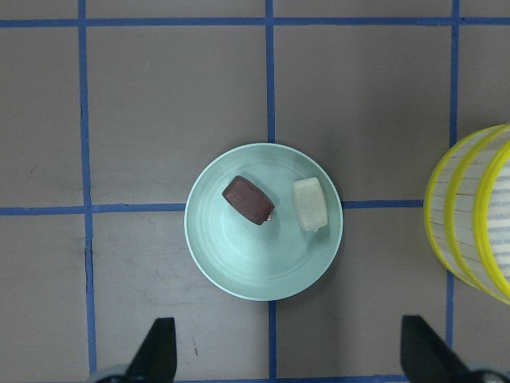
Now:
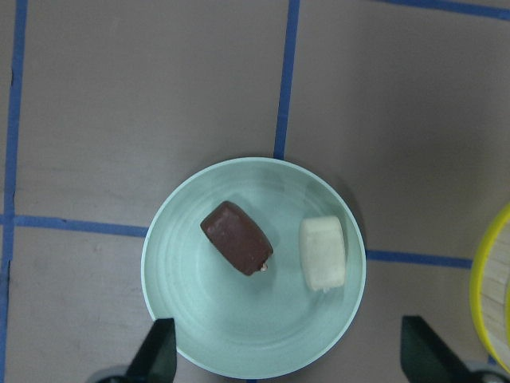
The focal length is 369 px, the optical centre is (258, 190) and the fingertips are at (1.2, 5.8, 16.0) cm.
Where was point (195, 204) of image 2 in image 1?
[216, 182]
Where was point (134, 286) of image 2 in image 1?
[180, 247]
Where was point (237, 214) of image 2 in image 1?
[246, 183]
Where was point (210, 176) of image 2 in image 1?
[224, 161]
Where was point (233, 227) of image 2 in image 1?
[245, 191]
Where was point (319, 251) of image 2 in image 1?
[306, 201]
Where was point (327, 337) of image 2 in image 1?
[321, 266]
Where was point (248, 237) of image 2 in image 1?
[255, 197]
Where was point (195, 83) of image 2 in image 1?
[207, 98]
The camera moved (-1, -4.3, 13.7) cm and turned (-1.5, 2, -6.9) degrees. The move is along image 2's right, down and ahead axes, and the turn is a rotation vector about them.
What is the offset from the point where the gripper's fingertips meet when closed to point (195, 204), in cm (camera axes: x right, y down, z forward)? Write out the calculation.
Same point in image 1: (216, 182)
Lens distortion: small
Without the rotation = (216, 182) rotated by (1.5, -2, 6.9) degrees = (205, 166)
Disparity in y = 166 - 204 = -38 px
Pixels from centre = 166 - 190 = -24 px
Depth = (focal length * move down - pixels from centre * move ahead) / disparity = (369 * (-4.3) - (-24) * 13.7) / (-38) = (-1586.7 - (-328.8)) / (-38) = -1257.9 / (-38) = 33.1 cm
Right of the camera = (x - centre x) * depth / focal length = (195 - 258) * 33.1 / 369 = -5.7 cm
Down from the camera = (y - centre y) * depth / focal length = (204 - 190) * 33.1 / 369 = 1.3 cm
From the fingertips = (right, down, depth) - fingertips = (-5.7, 1.3, 33.1) - (1.2, 5.8, 16.0) = (-6.9, -4.5, 17.1) cm
If I closed now, would that point be between the fingertips? no
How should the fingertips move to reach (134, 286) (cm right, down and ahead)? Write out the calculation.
Same point in image 1: (180, 247)
Lens distortion: small
Without the rotation = (180, 247) rotated by (1.5, -2, 6.9) degrees = (161, 227)
Disparity in y = 227 - 286 = -59 px
Pixels from centre = 227 - 190 = 37 px
Depth = (focal length * move down - pixels from centre * move ahead) / disparity = (369 * (-4.3) - 37 * 13.7) / (-59) = (-1586.7 - 506.9) / (-59) = -2093.6 / (-59) = 35.5 cm
Right of the camera = (x - centre x) * depth / focal length = (134 - 258) * 35.5 / 369 = -11.9 cm
Down from the camera = (y - centre y) * depth / focal length = (286 - 190) * 35.5 / 369 = 9.2 cm
From the fingertips = (right, down, depth) - fingertips = (-11.9, 9.2, 35.5) - (1.2, 5.8, 16.0) = (-13.1, 3.4, 19.5) cm
If I closed now, would that point be between the fingertips? no
